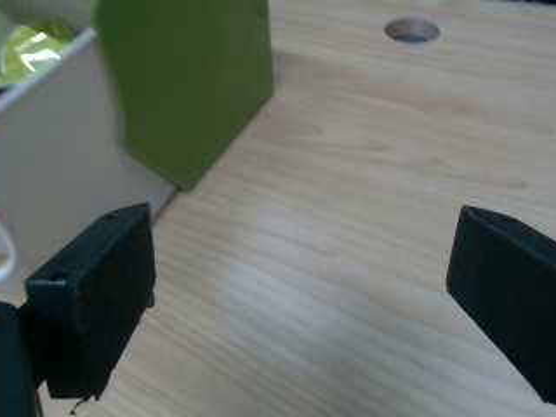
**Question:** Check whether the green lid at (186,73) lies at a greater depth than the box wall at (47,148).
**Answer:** Yes.

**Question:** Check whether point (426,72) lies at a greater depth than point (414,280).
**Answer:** Yes.

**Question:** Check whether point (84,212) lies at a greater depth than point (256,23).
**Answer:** No.

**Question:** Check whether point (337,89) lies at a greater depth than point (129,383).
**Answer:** Yes.

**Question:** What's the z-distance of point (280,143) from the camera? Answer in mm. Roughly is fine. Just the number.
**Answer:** 270

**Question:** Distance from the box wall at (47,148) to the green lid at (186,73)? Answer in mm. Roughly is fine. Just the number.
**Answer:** 86

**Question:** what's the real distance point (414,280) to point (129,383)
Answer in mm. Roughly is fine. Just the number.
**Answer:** 149

